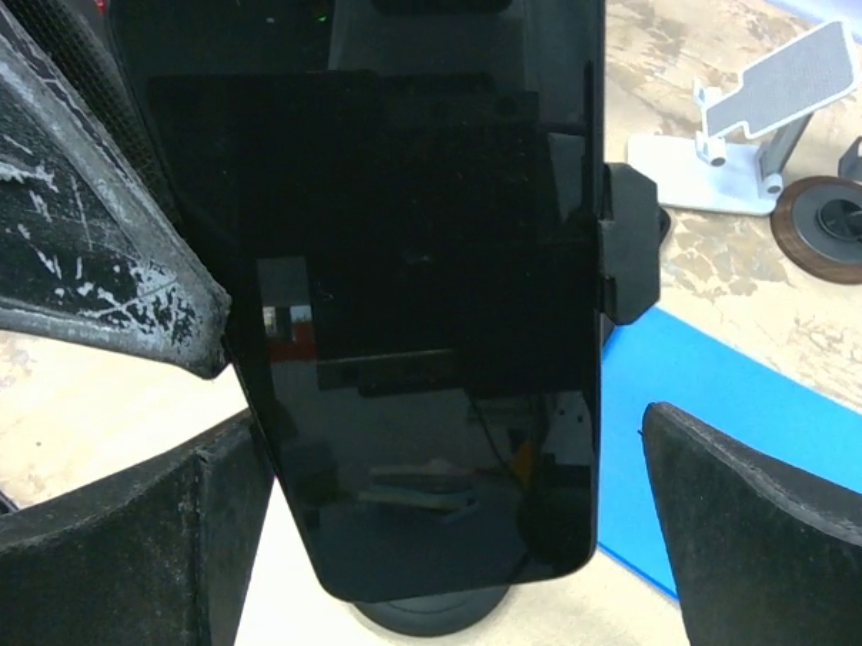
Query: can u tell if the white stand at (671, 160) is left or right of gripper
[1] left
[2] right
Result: [2] right
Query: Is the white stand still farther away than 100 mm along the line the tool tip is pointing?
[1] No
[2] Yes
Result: [2] Yes
